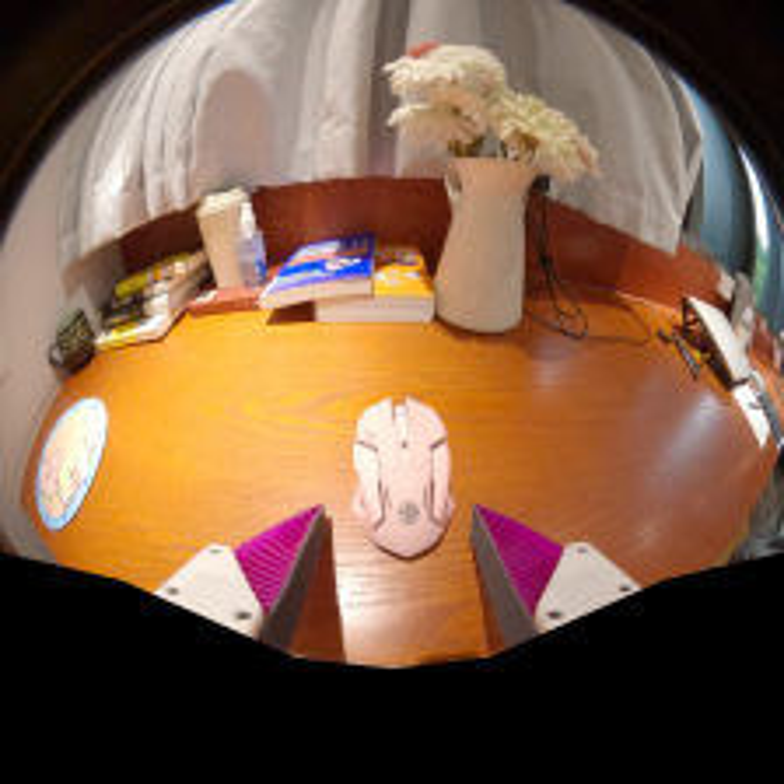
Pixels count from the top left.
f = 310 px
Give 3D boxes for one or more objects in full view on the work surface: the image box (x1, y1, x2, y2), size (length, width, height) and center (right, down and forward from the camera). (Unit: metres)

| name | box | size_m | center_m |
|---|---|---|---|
| pink computer mouse | [354, 396, 455, 556] | [0.116, 0.063, 0.041] | [0.006, 0.055, 0.205] |

